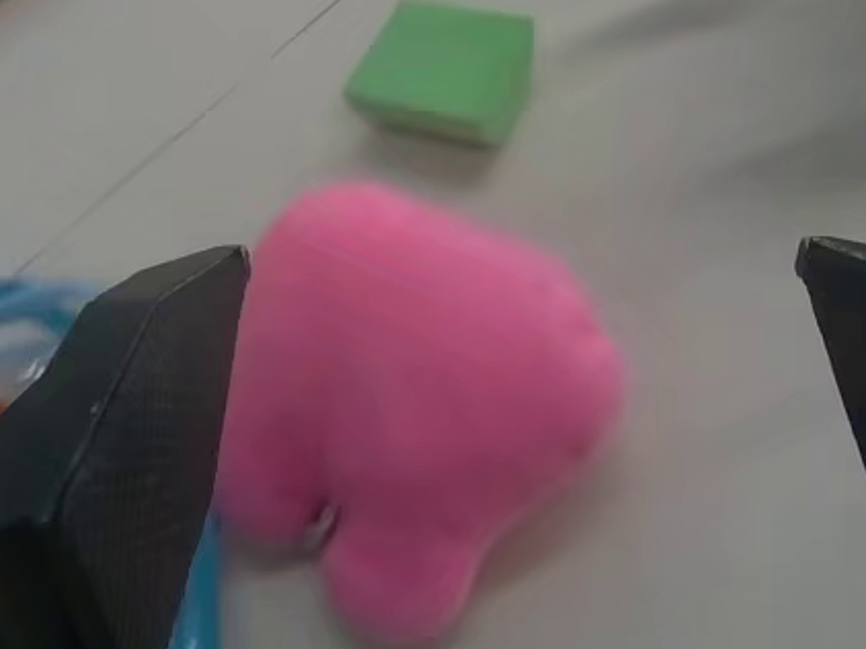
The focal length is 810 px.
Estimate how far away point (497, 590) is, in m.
0.192
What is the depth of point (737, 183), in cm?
24.5
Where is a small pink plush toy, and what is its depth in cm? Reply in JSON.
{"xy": [427, 383], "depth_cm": 18.3}
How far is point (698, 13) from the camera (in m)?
0.290
